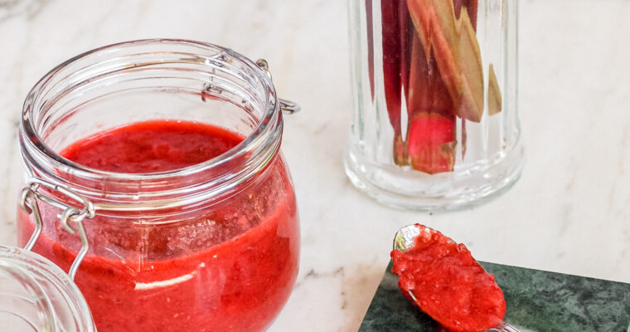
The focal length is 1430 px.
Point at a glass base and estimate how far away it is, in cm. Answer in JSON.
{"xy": [434, 184], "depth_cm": 61.2}
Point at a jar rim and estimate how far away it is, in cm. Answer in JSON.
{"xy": [244, 148], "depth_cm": 49.0}
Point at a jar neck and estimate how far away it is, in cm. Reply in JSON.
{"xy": [154, 85], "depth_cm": 56.5}
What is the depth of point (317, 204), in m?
0.622
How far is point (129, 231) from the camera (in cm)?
49.3
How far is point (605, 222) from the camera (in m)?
0.596
